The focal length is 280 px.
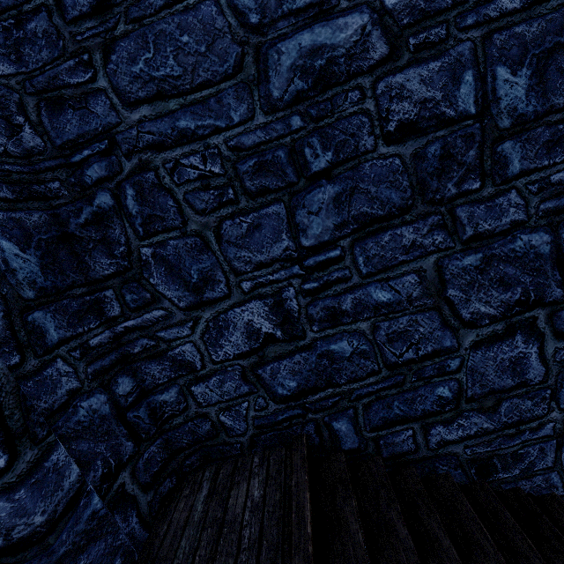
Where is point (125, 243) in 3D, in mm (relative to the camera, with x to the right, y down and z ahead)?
(-1587, -389, 2861)

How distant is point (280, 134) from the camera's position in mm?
2598

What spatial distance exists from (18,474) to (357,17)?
408cm

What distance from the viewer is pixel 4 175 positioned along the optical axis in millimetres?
2443

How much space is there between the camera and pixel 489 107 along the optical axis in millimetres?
2482

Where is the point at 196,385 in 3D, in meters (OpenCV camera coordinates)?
(-0.95, 1.16, 3.15)

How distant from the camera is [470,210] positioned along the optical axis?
266 cm

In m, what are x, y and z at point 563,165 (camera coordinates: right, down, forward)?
(2.55, -1.06, 2.55)

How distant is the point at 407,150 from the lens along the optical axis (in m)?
2.58

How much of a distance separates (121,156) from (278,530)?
11.6 ft

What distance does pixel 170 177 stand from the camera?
2713 mm

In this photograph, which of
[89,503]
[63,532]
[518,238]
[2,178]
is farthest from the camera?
[518,238]

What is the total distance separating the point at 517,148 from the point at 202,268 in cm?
314

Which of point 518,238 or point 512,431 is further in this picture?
point 512,431

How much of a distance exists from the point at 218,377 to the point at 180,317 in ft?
2.58

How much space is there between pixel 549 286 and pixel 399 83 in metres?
2.42

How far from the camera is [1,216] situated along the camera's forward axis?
232cm

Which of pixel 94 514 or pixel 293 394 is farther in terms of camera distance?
pixel 293 394

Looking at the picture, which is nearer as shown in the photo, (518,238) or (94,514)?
(94,514)

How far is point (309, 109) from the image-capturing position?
2.54m

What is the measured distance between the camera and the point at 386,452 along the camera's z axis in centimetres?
323

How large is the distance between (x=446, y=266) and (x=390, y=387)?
1396 mm

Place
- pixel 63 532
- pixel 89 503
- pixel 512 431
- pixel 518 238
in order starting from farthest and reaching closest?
pixel 512 431 → pixel 518 238 → pixel 89 503 → pixel 63 532
